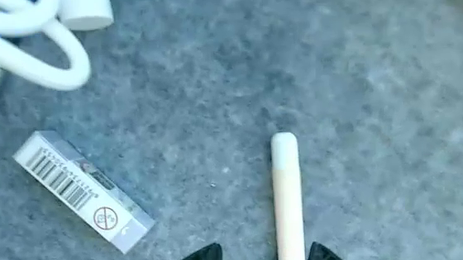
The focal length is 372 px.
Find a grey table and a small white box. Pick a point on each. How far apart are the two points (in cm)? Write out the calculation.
Grey table: pixel (389, 109), depth ≈ 16.6 cm
Small white box: pixel (83, 192), depth ≈ 14.9 cm
Offset across the image ≈ 13.3 cm
Depth offset = 16.6 - 14.9 = 1.7 cm
Total distance = √(offset across the image² + depth offset²) = √(13.3² + 1.7²) = 13.4 cm
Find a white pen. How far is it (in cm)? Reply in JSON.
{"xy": [286, 201], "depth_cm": 16.6}
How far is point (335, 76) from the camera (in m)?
0.162
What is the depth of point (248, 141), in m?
0.166
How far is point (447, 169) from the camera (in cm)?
17.1
